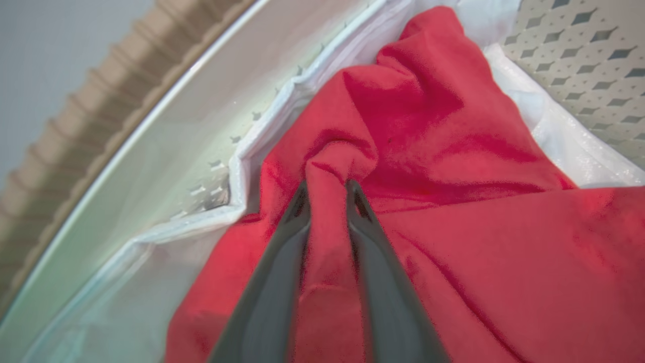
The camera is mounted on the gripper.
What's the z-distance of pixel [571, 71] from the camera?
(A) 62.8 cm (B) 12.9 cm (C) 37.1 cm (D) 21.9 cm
(B)
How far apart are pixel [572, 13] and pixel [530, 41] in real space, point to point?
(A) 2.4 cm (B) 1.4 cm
(A)
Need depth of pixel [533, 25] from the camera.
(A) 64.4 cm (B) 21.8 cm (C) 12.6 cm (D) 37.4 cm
(C)
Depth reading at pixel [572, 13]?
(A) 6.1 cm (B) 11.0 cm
(B)
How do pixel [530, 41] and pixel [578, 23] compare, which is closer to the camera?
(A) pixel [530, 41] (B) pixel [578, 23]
(B)
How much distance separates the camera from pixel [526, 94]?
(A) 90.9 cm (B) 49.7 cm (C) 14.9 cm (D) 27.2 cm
(C)
